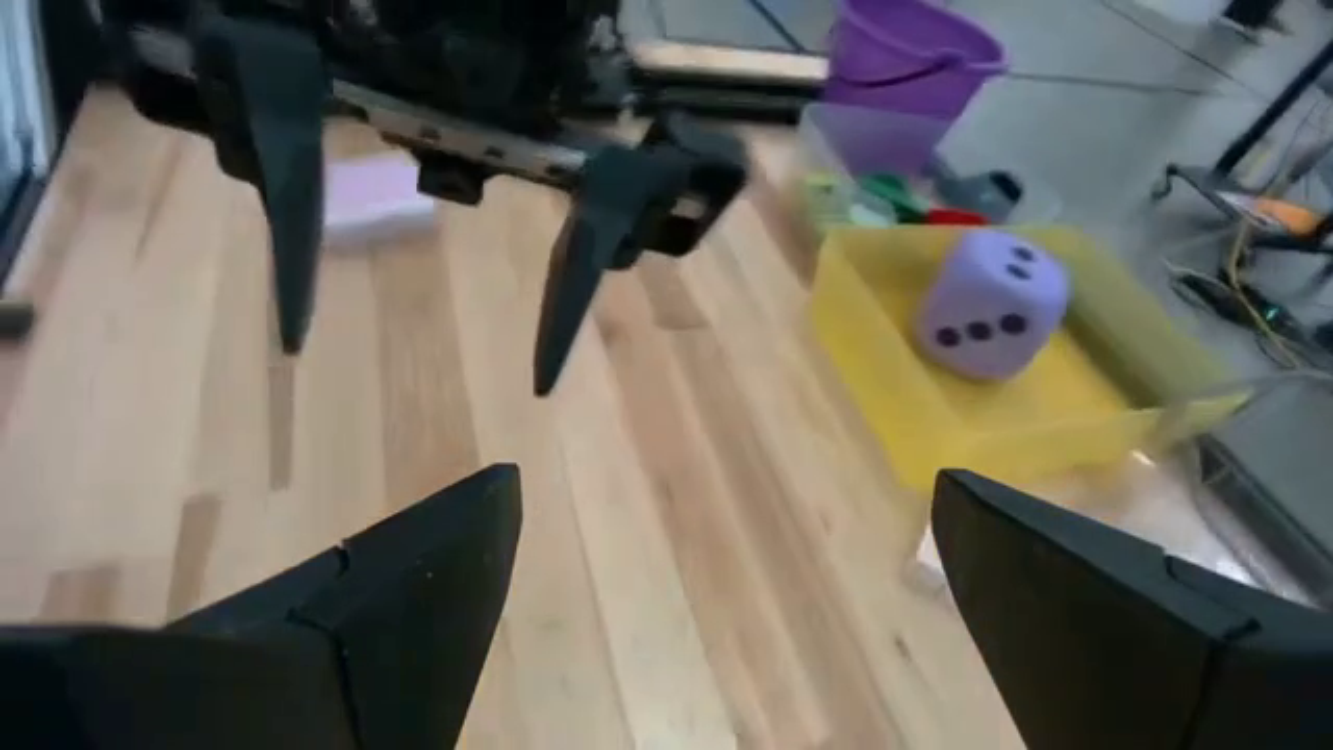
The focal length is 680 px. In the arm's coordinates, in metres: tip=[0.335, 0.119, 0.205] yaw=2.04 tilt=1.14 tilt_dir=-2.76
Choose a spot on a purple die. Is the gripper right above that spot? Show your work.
Purple die: pixel (996, 301)
Where the gripper would land: below the picture
Gap right in the picture ≈ 0.238 m
Gap up in the picture ≈ 0.284 m
Picture right, in the arm's axes = (cos(yaw), sin(yaw)) = (cos(2.04), sin(2.04)) = (-0.452, 0.892)
Picture up, in the arm's axes = (-sin(yaw), cos(yaw)) = (-0.892, -0.452)
Move = gap right × picture right + gap up × picture up = 0.238 × (-0.452, 0.892) + 0.284 × (-0.892, -0.452) = (-0.361, 0.084) m
Goal = tip + move = (0.335, 0.119) + (-0.361, 0.084) = (-0.026, 0.203) m
Distance to move = √((-0.361)² + 0.084²) = 0.371 m
Lined up (within 0.02 m)? 0.371 ≥ 0.02, so no
